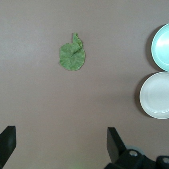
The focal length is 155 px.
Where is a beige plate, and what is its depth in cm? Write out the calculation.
Pixel: (163, 94)
Opposite edges: (163, 71), (163, 118)
Span in the image = 118 - 71 = 47 px
Actual span ≈ 19.8 cm
Depth = focal length · actual span / span in the image = 155 · 19.8 / 47 = 65.3 cm
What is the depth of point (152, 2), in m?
0.61
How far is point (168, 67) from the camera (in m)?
0.62
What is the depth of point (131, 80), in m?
0.64
